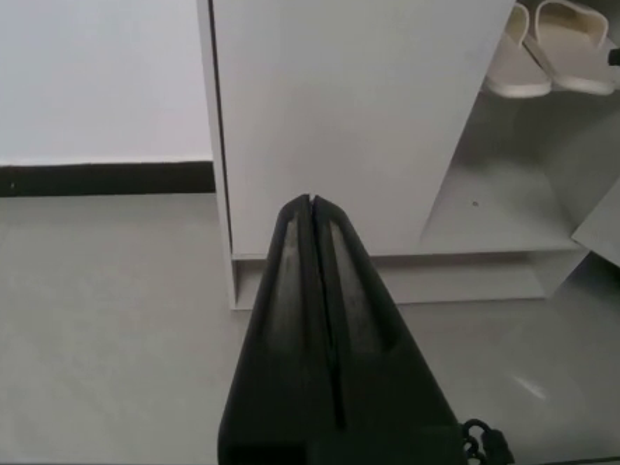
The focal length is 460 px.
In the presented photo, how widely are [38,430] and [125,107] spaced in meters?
0.463

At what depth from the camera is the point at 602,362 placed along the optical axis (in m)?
0.688

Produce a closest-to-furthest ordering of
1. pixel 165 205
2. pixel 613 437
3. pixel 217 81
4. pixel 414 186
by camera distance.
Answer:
1. pixel 217 81
2. pixel 414 186
3. pixel 613 437
4. pixel 165 205

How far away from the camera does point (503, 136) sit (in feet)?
2.385

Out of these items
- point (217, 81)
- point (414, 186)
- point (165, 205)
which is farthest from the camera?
point (165, 205)

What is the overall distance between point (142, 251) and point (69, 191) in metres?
0.185

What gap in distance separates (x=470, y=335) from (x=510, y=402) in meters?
0.103

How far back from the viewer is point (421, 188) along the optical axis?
0.512 m

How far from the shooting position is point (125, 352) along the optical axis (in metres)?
0.617

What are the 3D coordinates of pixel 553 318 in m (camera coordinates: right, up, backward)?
(0.372, -0.132, -0.726)

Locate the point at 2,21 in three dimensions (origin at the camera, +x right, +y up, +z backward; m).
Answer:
(-0.403, 0.276, -0.555)

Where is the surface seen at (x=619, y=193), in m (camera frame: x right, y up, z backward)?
(0.356, 0.045, -0.550)

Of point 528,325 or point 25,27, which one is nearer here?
point 25,27

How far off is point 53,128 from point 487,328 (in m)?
0.733

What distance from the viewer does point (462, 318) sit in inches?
27.95

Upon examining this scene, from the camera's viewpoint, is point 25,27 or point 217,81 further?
point 25,27

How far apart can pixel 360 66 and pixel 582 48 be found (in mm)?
297

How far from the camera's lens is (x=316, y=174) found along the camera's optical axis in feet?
1.568

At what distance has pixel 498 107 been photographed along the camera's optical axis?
740mm

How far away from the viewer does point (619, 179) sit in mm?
542

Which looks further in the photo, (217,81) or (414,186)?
(414,186)

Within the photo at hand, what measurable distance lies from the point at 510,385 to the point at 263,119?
19.97 inches

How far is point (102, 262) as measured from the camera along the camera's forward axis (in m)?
0.695
